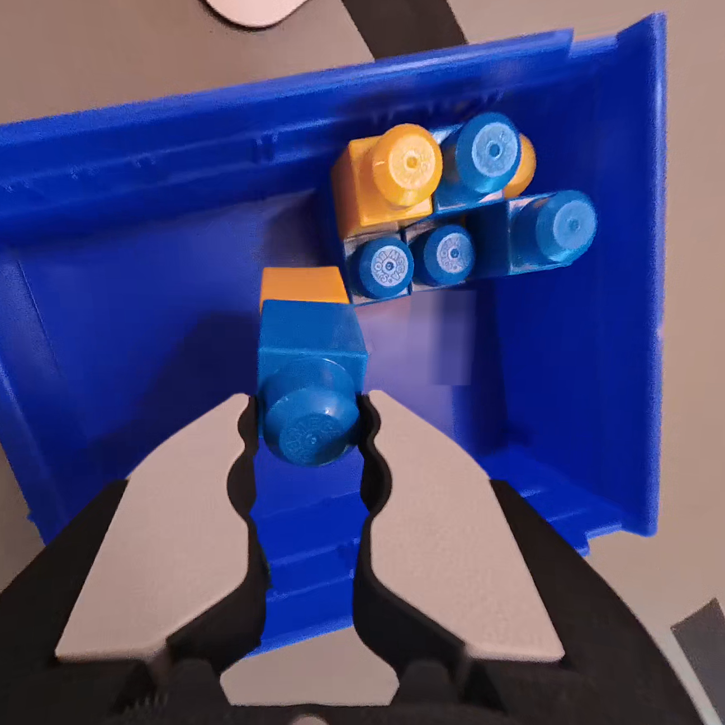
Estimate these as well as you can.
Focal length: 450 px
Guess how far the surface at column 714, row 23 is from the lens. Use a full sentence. The camera sees the surface at column 714, row 23 at a depth of 12.5 inches.
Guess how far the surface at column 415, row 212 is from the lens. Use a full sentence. The camera sees the surface at column 415, row 212 at a depth of 7.8 inches.
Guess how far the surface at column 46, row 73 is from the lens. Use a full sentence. The camera sees the surface at column 46, row 73 at a depth of 8.8 inches.
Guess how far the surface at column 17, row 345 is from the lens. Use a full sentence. The camera sees the surface at column 17, row 345 at a depth of 8.0 inches.
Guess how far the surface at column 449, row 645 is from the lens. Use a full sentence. The camera sees the surface at column 449, row 645 at a depth of 2.4 inches.
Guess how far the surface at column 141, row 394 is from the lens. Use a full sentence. The camera sees the surface at column 141, row 394 at a depth of 9.8 inches.
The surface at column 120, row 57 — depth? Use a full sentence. The surface at column 120, row 57 appears at a camera distance of 9.2 inches.
